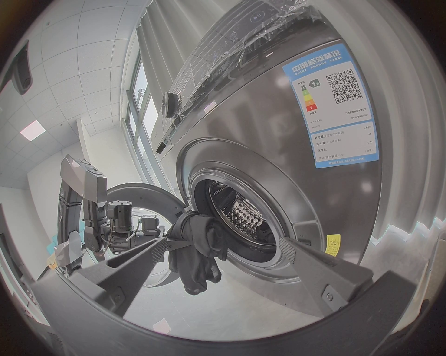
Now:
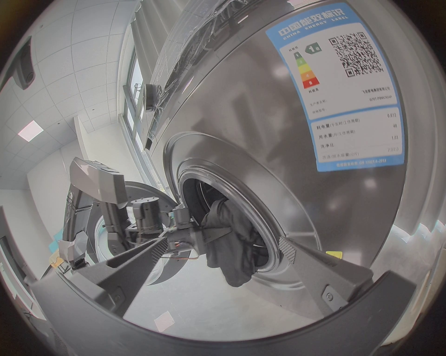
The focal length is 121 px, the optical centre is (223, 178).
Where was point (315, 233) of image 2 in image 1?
[317, 221]
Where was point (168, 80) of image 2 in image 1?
[194, 93]
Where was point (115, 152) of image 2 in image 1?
[116, 156]
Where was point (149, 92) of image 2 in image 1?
[171, 100]
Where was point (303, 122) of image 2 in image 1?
[306, 134]
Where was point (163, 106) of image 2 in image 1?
[185, 114]
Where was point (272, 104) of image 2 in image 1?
[284, 121]
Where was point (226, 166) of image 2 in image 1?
[242, 167]
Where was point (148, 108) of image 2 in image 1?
[168, 115]
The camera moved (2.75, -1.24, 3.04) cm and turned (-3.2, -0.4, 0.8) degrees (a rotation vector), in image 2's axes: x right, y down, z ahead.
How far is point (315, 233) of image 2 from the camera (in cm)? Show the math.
Match in image 1: (317, 221)
Lens distortion: too large to triangulate
Depth by eye ≈ 10.1 cm
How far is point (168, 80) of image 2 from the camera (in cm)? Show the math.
Match in image 1: (194, 93)
Lens distortion: too large to triangulate
Depth by eye ≈ 12.5 cm
